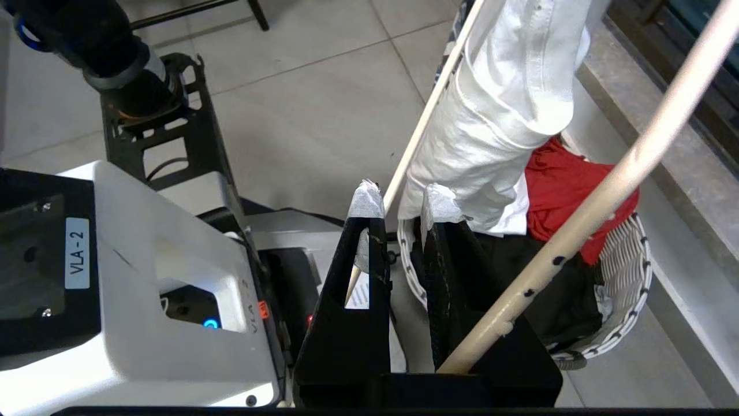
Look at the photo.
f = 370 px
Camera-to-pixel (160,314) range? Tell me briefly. 243mm.
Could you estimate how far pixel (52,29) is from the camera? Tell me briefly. Estimated at 366mm.
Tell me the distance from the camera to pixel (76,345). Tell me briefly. 186mm.
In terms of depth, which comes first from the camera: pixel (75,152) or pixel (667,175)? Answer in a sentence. Pixel (667,175) is nearer the lens.
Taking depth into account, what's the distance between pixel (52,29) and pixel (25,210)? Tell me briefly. Roughly 275mm in a straight line.
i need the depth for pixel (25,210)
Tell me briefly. Roughly 200mm from the viewpoint.
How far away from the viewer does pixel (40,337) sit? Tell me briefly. Looks like 171mm.
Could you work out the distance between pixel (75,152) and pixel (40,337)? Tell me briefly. Approximately 1248mm.
